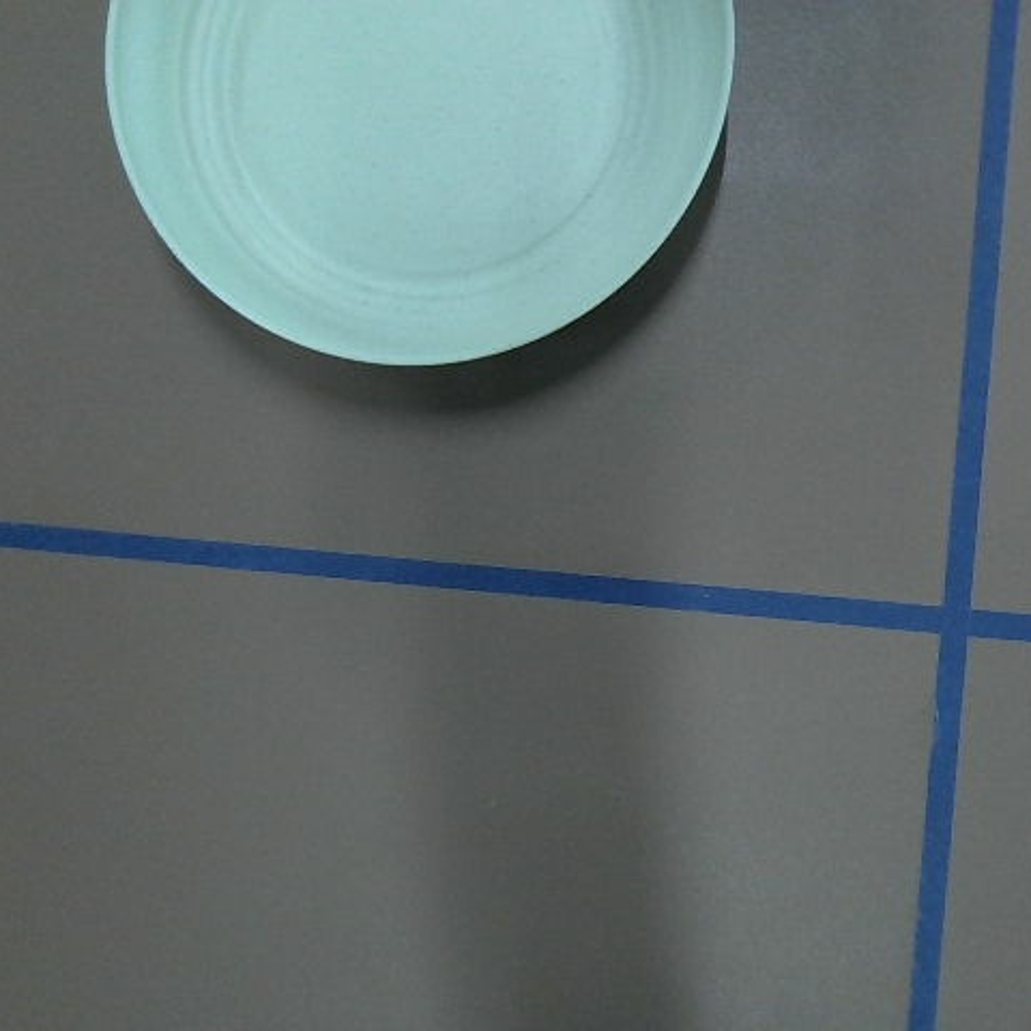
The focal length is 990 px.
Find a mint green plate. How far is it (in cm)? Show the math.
Position in the image: (400, 181)
Edges: (132, 182), (699, 182)
Size in pixels = 699 - 132 = 567 px
True size: about 20.5 cm
Depth = focal length * true size / size in pixels = 990 * 20.5 / 567 = 35.8 cm
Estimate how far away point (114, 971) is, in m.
0.388
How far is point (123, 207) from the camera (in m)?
0.390
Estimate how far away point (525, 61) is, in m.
0.376
